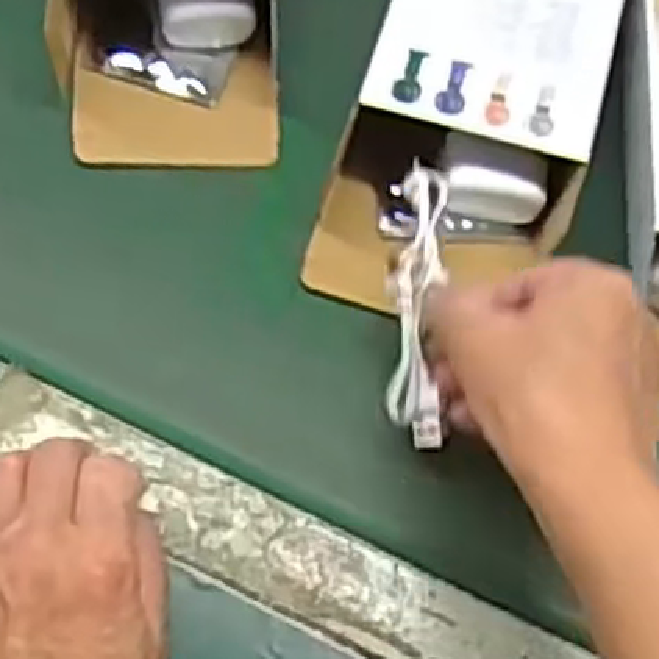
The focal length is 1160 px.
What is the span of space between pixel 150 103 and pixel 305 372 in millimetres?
158

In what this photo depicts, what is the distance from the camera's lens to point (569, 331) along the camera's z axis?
38.5 cm

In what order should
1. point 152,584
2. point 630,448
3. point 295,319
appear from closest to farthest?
point 630,448, point 152,584, point 295,319

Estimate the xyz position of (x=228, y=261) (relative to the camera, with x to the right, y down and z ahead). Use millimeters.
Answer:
(-45, -30, 515)

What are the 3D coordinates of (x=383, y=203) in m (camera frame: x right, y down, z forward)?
(0.023, -0.056, 0.524)

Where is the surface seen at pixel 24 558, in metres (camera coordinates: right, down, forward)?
(-0.103, 0.077, 0.379)

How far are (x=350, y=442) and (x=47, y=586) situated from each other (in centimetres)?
14.2

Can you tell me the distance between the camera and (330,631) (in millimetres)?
429

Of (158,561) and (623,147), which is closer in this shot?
(158,561)

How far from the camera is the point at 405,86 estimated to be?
0.497m

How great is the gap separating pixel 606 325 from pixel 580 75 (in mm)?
158

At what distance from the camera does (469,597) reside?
1.452ft

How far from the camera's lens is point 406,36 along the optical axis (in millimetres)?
509

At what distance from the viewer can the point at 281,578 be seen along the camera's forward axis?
1.437 feet

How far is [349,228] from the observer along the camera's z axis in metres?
0.515

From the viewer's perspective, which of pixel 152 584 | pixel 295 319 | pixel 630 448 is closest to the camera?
pixel 630 448

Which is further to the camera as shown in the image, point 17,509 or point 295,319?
point 295,319

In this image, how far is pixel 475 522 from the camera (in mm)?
455

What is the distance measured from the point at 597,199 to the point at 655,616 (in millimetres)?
234

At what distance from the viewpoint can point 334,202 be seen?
520 millimetres

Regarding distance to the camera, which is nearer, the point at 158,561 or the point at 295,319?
the point at 158,561

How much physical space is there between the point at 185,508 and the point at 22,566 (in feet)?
0.274

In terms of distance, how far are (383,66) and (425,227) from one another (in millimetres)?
72
